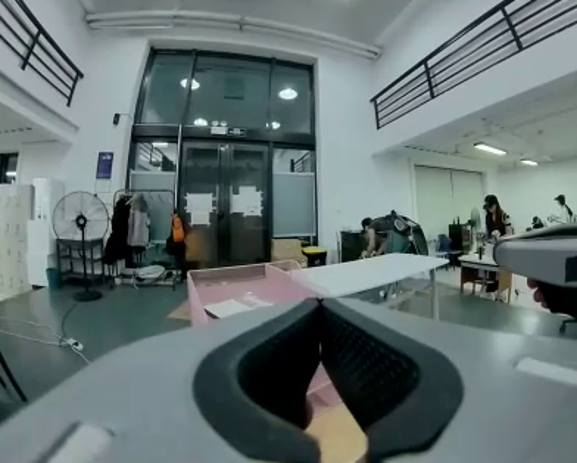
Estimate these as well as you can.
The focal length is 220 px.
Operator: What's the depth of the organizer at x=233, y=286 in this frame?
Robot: 2.1 feet.
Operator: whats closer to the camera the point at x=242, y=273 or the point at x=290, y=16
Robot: The point at x=242, y=273.
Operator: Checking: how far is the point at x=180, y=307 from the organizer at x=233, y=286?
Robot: 8.2 feet.
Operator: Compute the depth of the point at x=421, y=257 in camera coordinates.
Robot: 5.8 feet.
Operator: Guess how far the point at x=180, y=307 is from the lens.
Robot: 8.8 feet.
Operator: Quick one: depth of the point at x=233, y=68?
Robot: 12.3 feet.
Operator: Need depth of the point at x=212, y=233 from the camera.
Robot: 12.9 feet.
